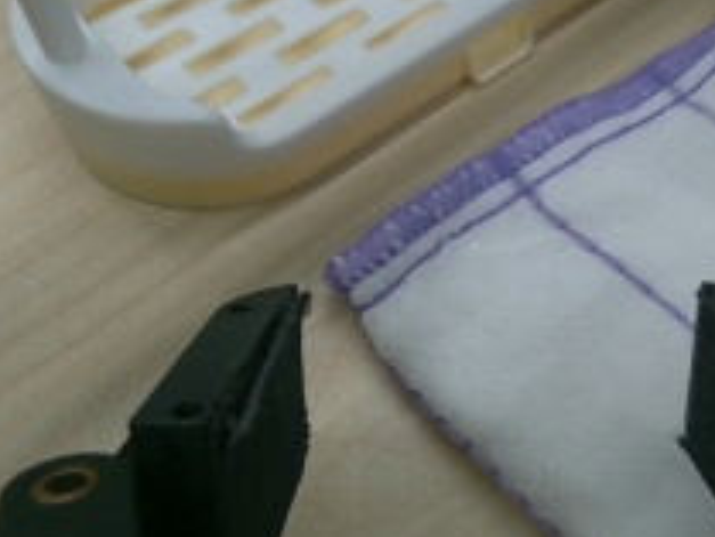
1. Tell me how far into the scene pixel (617, 135) sits, measured from the camera. Round it.
0.16 m
2. How far away does pixel (121, 213) sit from the point where this was shot? Round it.
0.15 m
3. From the camera's point of view, is pixel (196, 265) or pixel (422, 460) farther away?
Pixel (196, 265)
4. How far away from the viewer does pixel (271, 138) sit? Round it.
0.14 m
5. How much distance separates the camera from pixel (364, 258)? Round it.
0.14 m
6. If you measured straight from pixel (617, 135) to pixel (18, 179) with a ruler, what would you get? Round it.
0.12 m
